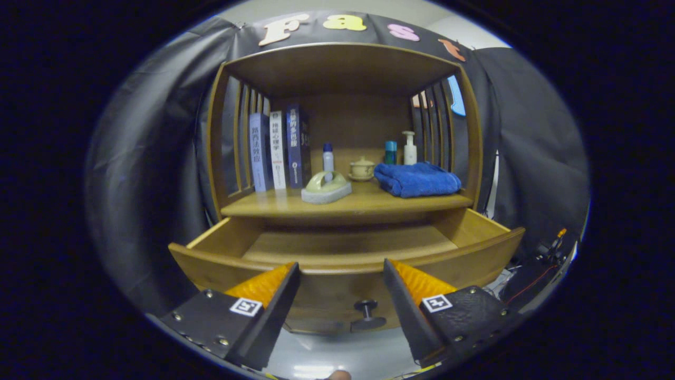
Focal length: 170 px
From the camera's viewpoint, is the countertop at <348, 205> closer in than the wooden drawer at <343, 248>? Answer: yes
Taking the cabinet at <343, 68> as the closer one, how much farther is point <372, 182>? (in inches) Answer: 6.7 inches
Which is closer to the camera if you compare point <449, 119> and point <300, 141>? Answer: point <449, 119>
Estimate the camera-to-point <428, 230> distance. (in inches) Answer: 16.0 inches
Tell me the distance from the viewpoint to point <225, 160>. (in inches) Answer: 23.6 inches
